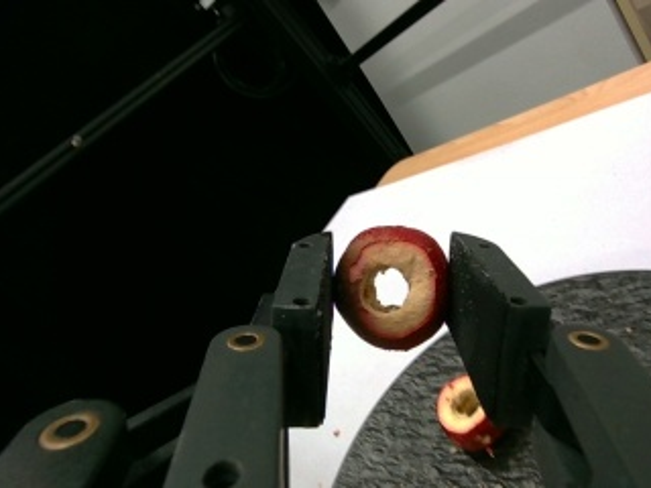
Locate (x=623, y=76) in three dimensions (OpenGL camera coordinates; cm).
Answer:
(25.7, 14.5, -36.0)

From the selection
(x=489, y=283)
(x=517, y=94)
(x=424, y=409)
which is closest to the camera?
(x=489, y=283)

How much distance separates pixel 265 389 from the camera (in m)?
0.06

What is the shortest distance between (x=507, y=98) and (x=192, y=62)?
1018mm

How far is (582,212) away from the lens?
0.26m

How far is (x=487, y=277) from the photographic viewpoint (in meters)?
0.08

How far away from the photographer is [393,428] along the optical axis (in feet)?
0.72

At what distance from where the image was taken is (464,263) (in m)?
0.09

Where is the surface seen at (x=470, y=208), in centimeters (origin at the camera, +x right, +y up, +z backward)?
(12.3, 3.0, -36.4)

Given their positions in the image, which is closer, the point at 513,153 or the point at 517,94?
the point at 513,153

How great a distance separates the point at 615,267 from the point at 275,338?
0.21m

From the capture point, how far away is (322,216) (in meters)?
1.56

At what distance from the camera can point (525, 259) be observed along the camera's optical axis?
0.873 ft

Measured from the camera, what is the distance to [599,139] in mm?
301

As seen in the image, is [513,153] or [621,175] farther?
[513,153]

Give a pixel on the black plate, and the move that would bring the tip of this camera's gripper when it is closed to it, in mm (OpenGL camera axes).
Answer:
[639, 326], offset (106, -26, -52)

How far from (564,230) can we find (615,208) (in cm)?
3.0

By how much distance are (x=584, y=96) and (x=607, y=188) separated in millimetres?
165
